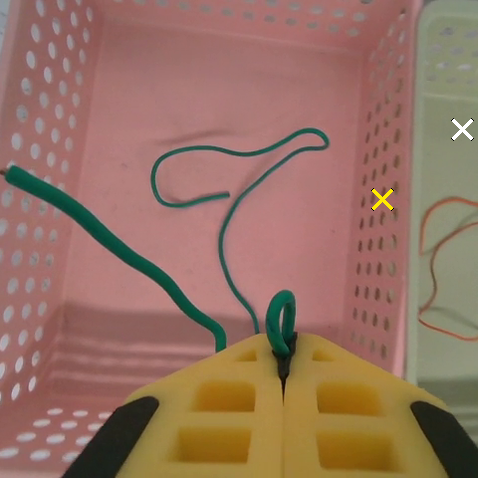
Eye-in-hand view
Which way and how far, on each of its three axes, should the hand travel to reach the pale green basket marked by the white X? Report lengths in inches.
5.1 in to the right, 0.1 in up and 8.9 in forward
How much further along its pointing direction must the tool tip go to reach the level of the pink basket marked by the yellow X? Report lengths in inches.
5.7 in
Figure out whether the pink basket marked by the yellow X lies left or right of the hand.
right
